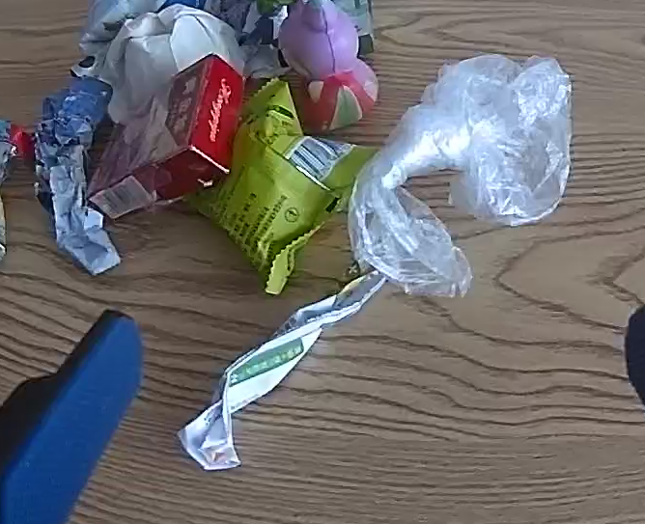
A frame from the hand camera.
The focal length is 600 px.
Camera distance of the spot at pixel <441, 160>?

244 millimeters

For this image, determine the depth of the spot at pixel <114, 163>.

286 millimeters

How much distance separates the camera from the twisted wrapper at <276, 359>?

233 millimeters

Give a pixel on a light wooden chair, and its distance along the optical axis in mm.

Not in frame

